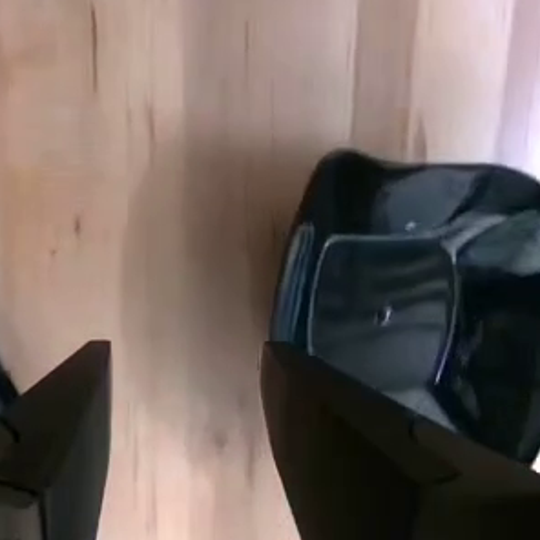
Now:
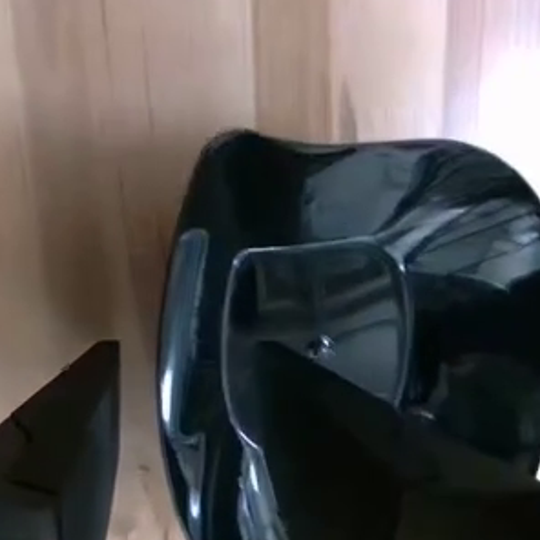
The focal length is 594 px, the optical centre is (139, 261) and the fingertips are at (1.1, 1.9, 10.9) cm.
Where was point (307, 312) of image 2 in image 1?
[379, 284]
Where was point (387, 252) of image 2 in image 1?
[444, 246]
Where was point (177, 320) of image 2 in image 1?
[290, 278]
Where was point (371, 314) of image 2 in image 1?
[427, 290]
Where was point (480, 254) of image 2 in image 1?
[515, 250]
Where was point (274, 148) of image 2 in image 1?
[366, 164]
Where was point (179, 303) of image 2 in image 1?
[292, 273]
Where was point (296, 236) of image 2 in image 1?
[379, 228]
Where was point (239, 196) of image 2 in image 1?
[339, 197]
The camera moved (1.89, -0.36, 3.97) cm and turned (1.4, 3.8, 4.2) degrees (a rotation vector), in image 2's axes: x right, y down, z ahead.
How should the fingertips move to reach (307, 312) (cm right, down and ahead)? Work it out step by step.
Same point in image 1: (379, 284)
Lens distortion: small
Corrected for the turn = (379, 284) rotated by (-1.4, -3.8, -4.2) degrees = (336, 282)
Shift in y = 282 - 312 = -30 px
Pixels from centre = 282 - 261 = 21 px
Depth = (focal length * move down - pixels from centre * move ahead) / shift = (594 * (-0.36) - 21 * 3.97) / (-30) = (-213.84 - 83.37) / (-30) = -297.21 / (-30) = 9.9 cm
Right of the camera = (x - centre x) * depth / focal length = (307 - 139) * 9.9 / 594 = 2.8 cm
Down from the camera = (y - centre y) * depth / focal length = (312 - 261) * 9.9 / 594 = 0.9 cm
From the fingertips = (right, down, depth) - fingertips = (2.8, 0.9, 9.9) - (1.1, 1.9, 10.9) = (1.7, -1.0, -1.0) cm
Between the fingers? maybe
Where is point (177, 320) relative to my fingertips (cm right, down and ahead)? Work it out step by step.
Same point in image 1: (290, 278)
Lens distortion: small
Corrected for the turn = (290, 278) rotated by (-1.4, -3.8, -4.2) degrees = (250, 283)
Shift in x = 250 - 177 = 73 px
Pixels from centre = 250 - 139 = 111 px
Depth = (focal length * move right - pixels from centre * move ahead) / shift = (594 * 1.89 - 111 * 3.97) / 73 = (1122.66 - 440.67) / 73 = 681.99 / 73 = 9.3 cm
Right of the camera = (x - centre x) * depth / focal length = (177 - 139) * 9.3 / 594 = 0.6 cm
Down from the camera = (y - centre y) * depth / focal length = (320 - 261) * 9.3 / 594 = 0.9 cm
From the fingertips = (right, down, depth) - fingertips = (0.6, 0.9, 9.3) - (1.1, 1.9, 10.9) = (-0.5, -1.0, -1.6) cm
Between the fingers? maybe
